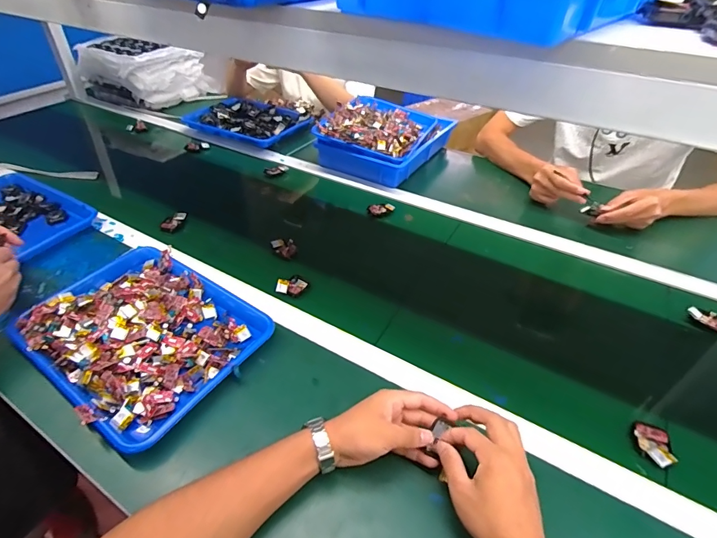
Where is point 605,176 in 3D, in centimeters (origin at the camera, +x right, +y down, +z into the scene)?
(60.0, -22.5, 104.0)

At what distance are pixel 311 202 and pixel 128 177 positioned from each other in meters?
0.684

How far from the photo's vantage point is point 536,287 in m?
1.211

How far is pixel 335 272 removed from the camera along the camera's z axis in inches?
51.36

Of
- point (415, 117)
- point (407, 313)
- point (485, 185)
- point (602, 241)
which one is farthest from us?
point (415, 117)

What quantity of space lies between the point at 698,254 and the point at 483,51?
0.775 meters

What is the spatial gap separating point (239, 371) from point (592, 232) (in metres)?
0.739

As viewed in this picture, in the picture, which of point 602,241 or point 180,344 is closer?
point 180,344

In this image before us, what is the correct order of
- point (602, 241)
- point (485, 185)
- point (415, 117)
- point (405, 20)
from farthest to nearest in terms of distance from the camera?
point (415, 117) → point (485, 185) → point (602, 241) → point (405, 20)

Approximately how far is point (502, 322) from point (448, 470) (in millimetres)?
967

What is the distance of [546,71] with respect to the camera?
0.311 meters

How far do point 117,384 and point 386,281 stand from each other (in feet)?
3.131

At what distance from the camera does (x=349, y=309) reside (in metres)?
0.643

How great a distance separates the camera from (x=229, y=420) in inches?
19.93

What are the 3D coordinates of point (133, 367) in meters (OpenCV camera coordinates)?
(-0.299, 0.130, 0.521)

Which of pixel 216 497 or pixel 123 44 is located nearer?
pixel 216 497

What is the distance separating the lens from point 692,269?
811 mm

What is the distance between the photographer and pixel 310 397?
0.533m

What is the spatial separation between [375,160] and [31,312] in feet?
2.310

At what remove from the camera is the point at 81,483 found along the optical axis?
74.2cm

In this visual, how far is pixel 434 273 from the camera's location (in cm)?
135.8

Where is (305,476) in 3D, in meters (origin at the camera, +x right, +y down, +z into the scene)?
(-0.056, 0.214, 0.418)

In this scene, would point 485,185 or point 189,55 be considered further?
point 189,55
